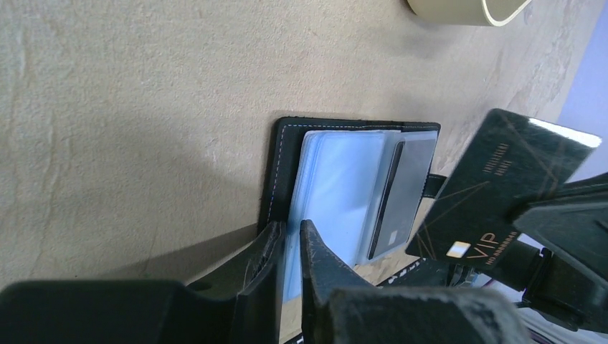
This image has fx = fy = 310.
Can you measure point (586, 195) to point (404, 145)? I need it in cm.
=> approximately 9 centimetres
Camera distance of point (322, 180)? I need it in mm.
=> approximately 156 millimetres
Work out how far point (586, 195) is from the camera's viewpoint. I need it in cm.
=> approximately 14 centimetres
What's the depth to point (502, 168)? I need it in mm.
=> approximately 143 millimetres
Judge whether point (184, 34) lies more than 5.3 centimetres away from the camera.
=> yes
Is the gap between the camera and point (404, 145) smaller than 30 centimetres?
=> yes
